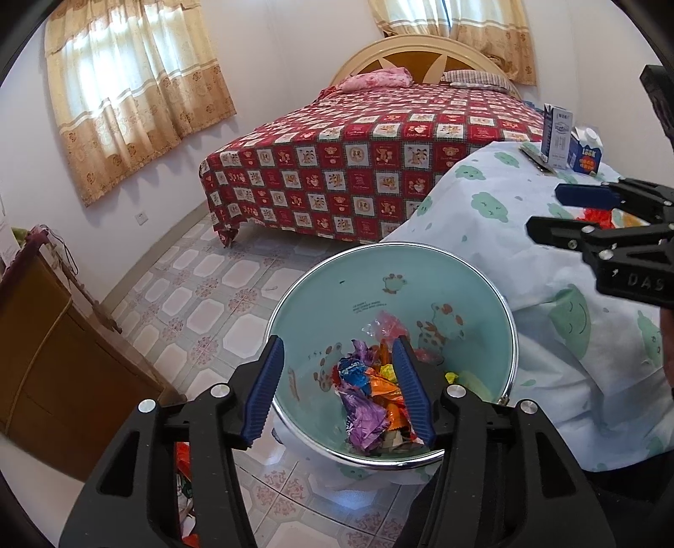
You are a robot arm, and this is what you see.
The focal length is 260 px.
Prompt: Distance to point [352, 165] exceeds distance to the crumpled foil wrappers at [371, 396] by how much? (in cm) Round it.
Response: approximately 53 centimetres

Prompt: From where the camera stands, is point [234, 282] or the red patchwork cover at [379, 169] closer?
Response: the red patchwork cover at [379, 169]

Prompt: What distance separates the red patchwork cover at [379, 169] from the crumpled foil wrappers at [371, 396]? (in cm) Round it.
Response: approximately 70 centimetres

